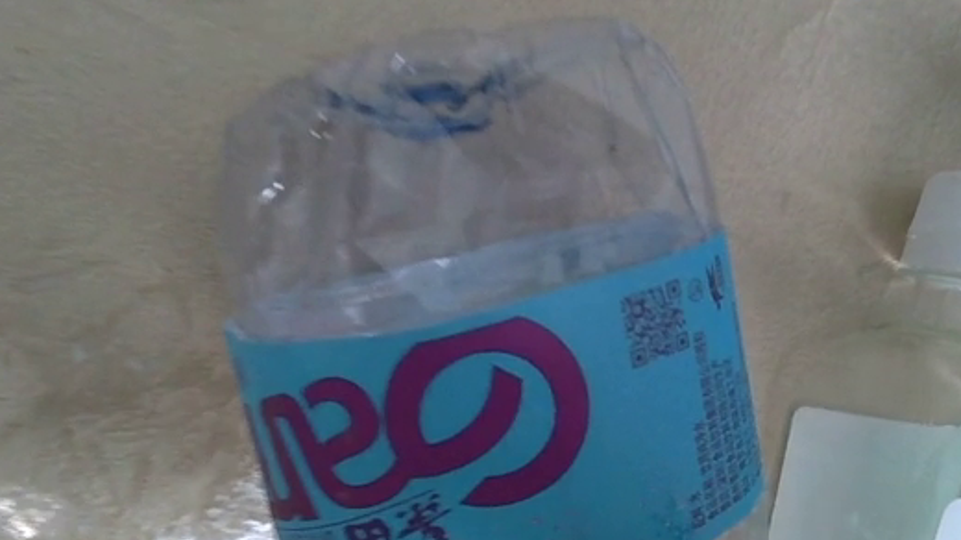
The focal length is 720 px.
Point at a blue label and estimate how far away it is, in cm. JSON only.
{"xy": [560, 433], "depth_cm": 8.1}
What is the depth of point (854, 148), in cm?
14.0
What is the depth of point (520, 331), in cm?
7.8
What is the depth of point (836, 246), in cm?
14.4
